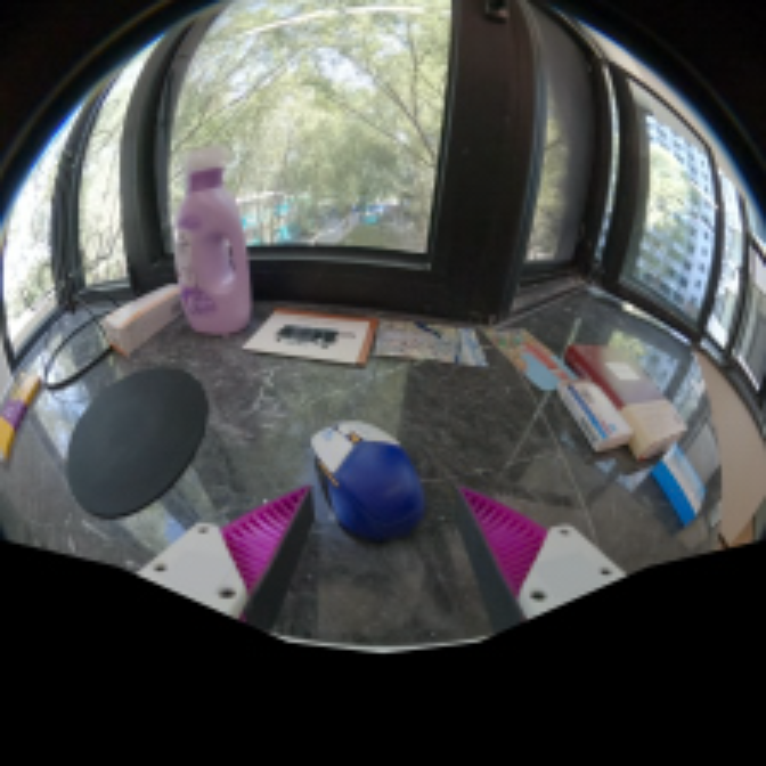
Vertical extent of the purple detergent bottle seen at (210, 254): 25.6 centimetres
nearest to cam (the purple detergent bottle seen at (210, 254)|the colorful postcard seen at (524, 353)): The purple detergent bottle
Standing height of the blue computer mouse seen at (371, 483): 4.2 centimetres
